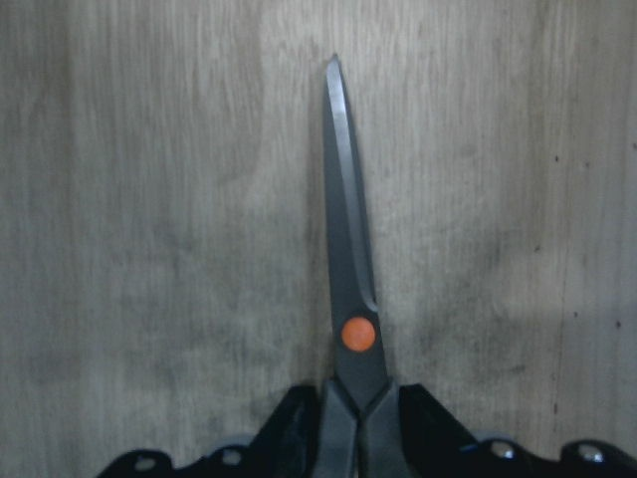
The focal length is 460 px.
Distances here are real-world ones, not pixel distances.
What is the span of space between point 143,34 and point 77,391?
0.105 m

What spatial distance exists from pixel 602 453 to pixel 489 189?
8.0cm

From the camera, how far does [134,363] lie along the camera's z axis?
0.455ft

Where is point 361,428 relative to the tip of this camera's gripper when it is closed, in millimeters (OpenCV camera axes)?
(0, -3, -27)

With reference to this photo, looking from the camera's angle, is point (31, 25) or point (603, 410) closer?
point (31, 25)

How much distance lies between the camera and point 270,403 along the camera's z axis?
14.7 centimetres

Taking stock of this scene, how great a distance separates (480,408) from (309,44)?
0.131m

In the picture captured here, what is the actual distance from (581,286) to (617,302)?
14 mm

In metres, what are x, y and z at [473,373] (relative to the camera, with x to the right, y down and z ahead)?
(0.052, 0.046, 0.157)

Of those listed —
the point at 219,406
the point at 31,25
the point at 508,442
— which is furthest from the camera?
the point at 219,406

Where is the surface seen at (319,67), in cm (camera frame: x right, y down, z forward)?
(0.0, -5.0, 13.6)

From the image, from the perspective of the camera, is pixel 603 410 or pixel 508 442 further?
pixel 603 410

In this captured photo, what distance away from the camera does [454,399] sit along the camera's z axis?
0.158 metres

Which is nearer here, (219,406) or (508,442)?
(508,442)

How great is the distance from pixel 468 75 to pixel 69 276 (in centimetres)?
13.3

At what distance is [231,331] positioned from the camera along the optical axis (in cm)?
14.2

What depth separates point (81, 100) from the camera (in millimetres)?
127

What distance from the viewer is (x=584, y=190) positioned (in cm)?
14.9

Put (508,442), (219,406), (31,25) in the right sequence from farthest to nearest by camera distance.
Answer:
(219,406)
(31,25)
(508,442)

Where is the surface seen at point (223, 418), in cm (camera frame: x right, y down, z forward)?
(-3.1, 5.6, 14.6)

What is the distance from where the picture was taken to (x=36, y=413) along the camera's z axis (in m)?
0.136

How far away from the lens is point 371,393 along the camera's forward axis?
137 millimetres

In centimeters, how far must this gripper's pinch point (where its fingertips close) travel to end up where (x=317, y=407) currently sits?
2.5

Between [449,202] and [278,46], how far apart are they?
0.231 ft

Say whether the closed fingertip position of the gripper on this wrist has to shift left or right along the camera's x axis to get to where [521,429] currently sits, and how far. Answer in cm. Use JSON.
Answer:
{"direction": "right", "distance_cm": 5.9}

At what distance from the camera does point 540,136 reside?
0.483 feet
